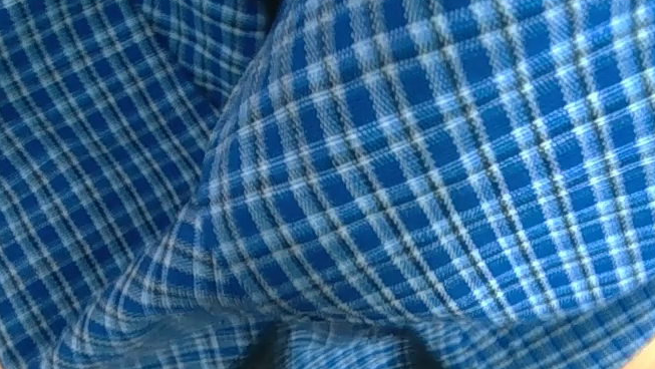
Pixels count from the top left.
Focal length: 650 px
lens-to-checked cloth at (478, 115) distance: 8.8 cm
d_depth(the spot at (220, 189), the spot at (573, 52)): 2.8 cm
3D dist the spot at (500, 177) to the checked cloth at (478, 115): 0.9 cm
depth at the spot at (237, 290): 11.5 cm
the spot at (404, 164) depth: 9.3 cm
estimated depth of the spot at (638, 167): 8.9 cm
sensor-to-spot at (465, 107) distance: 8.8 cm
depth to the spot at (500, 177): 9.0 cm
